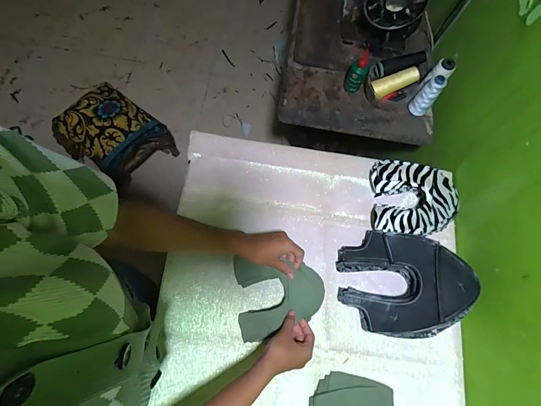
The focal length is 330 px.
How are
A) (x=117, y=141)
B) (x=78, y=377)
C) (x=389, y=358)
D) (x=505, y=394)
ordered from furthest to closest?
(x=117, y=141)
(x=389, y=358)
(x=505, y=394)
(x=78, y=377)

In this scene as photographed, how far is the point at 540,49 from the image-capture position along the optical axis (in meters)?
0.594

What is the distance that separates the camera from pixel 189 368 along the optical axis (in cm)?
60.3

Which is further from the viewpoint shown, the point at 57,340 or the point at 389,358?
the point at 389,358

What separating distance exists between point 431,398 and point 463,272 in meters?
0.244

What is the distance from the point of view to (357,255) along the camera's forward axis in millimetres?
679

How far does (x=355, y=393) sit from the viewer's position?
59.6 cm

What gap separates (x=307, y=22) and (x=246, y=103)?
884 millimetres

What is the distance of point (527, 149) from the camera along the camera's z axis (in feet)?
1.876

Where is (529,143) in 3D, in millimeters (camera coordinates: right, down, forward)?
(448, -102, 570)

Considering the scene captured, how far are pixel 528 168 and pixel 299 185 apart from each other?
416 mm

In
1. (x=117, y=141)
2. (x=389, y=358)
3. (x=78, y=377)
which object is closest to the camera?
(x=78, y=377)

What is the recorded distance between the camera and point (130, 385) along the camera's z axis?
1.044 feet

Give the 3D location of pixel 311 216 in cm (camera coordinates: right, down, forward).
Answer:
(9.0, 3.0, 72.9)

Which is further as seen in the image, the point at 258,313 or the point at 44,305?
the point at 258,313

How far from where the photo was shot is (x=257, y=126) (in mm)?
1691

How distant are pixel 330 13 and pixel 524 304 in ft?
2.683

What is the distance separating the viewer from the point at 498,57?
0.719 meters

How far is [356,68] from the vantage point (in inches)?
30.91

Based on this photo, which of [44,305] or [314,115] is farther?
[314,115]

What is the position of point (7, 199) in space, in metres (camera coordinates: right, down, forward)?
(-0.177, -0.002, 0.222)

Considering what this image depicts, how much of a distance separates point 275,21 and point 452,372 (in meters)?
1.993

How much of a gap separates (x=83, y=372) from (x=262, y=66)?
184.5 cm
